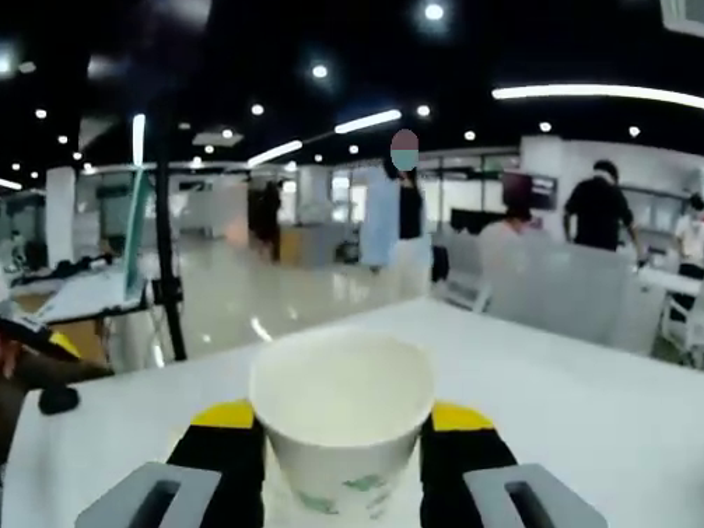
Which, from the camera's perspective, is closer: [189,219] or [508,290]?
[508,290]

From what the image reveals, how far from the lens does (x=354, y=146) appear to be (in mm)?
5253

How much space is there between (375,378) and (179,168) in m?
6.004

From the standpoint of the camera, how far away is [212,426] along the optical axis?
7.9 centimetres

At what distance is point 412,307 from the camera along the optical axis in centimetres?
94.9

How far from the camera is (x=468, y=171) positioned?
4.935 meters

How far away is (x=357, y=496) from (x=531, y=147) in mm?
5267

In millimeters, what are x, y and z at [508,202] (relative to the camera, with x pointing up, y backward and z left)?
(558, -2363, -1412)

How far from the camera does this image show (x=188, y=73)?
35.6cm

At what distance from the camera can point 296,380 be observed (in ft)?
0.331

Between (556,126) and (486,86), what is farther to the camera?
(556,126)

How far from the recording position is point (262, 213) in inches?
212.46

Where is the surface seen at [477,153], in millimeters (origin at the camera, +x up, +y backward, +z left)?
(1999, -4750, -2283)

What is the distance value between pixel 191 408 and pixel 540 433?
554 mm

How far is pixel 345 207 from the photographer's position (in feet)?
18.279

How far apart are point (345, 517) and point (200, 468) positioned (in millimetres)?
74

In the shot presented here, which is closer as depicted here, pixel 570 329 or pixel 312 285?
pixel 570 329
